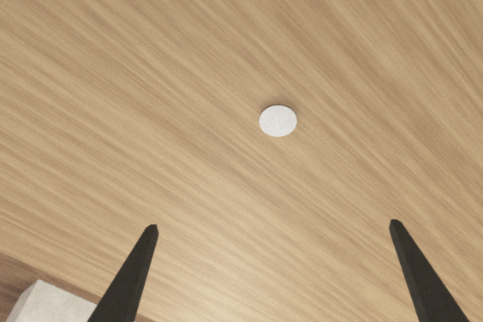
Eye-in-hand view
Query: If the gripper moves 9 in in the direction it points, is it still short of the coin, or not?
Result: no
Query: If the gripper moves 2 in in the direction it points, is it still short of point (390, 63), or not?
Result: yes
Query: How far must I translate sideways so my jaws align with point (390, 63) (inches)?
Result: 2.6 in to the right to line up with point (390, 63).
